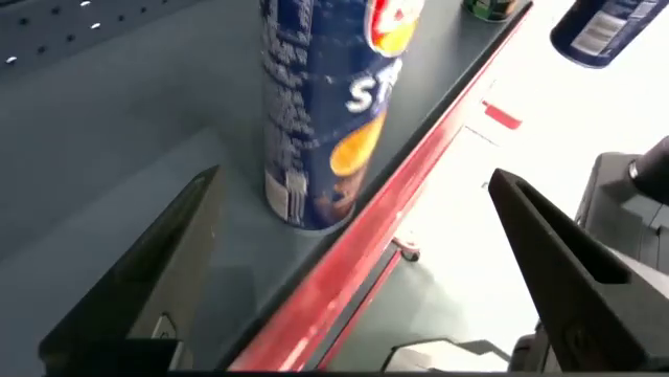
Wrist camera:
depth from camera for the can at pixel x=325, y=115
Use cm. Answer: 15.7 centimeters
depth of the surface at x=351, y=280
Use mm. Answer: 255 millimeters
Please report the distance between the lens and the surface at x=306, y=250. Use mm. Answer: 230 millimeters
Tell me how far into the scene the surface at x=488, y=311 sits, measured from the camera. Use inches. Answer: 49.4 inches
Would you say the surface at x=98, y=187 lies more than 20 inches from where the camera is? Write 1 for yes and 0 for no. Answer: 0
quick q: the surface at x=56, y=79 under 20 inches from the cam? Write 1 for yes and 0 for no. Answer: 1
